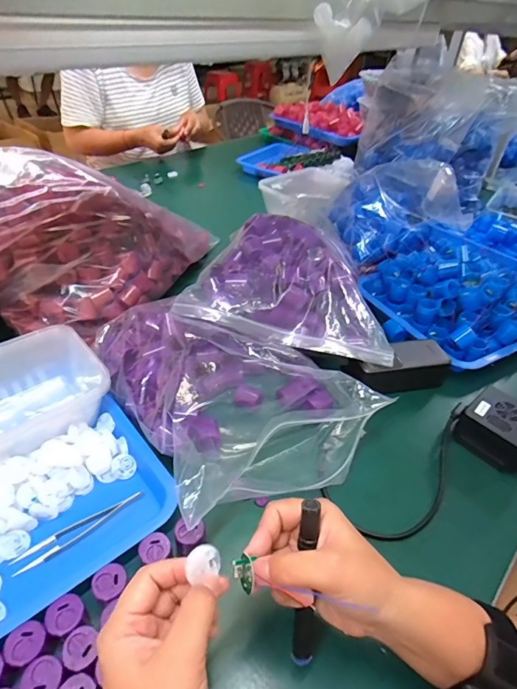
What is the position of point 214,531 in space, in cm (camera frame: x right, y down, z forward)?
(-4.7, 20.3, 44.6)

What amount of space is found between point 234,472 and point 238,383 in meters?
0.14

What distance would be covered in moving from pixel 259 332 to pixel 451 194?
55.9 centimetres

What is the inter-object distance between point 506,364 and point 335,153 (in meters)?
0.83

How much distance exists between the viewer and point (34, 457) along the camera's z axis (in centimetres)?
43.6

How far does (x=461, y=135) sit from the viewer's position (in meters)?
0.94

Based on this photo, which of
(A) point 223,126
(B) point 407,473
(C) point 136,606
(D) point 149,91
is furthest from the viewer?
(A) point 223,126

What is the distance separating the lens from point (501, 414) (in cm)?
49.9

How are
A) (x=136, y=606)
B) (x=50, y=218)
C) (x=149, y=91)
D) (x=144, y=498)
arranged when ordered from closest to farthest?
1. (x=136, y=606)
2. (x=144, y=498)
3. (x=50, y=218)
4. (x=149, y=91)

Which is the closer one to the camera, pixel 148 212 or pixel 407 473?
pixel 407 473

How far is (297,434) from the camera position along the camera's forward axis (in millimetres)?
506

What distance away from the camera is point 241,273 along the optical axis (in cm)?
56.3

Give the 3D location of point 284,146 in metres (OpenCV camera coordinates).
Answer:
(0.086, -0.649, 1.349)

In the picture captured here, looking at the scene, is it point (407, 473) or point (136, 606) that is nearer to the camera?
point (136, 606)

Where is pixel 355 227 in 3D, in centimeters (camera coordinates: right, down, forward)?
(18.2, -22.0, 77.7)

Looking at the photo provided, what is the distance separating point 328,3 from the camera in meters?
0.47

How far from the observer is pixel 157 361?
0.49m

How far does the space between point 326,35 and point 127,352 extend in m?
0.45

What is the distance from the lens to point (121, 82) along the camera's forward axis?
1255 millimetres

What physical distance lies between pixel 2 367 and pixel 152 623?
37.9cm

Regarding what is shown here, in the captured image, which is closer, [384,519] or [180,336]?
[384,519]

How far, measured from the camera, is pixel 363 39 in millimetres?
539

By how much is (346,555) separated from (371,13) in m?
0.60
